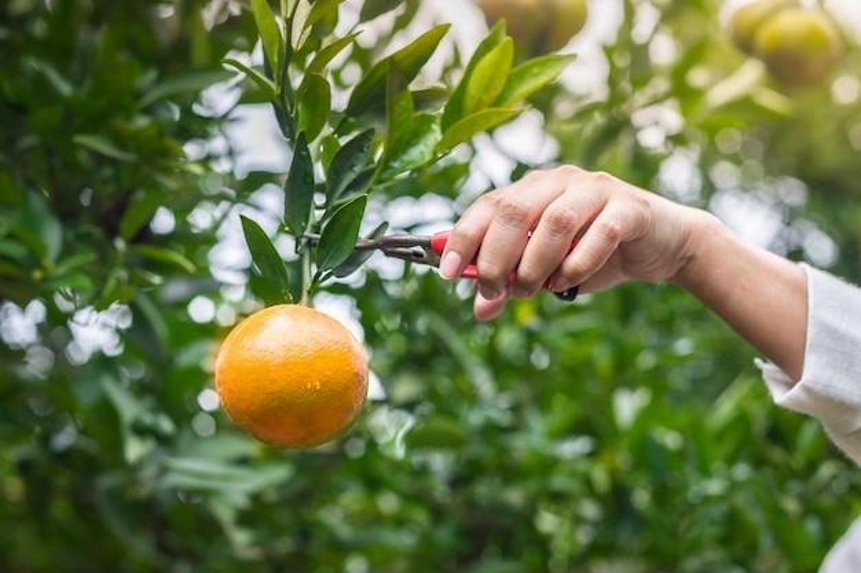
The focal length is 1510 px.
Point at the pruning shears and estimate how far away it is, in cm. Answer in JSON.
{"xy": [431, 253], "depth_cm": 80.3}
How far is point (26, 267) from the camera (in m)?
0.978
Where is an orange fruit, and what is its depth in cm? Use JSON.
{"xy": [292, 375], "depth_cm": 74.5}
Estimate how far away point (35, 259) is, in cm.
98.2
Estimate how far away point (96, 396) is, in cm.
112.6
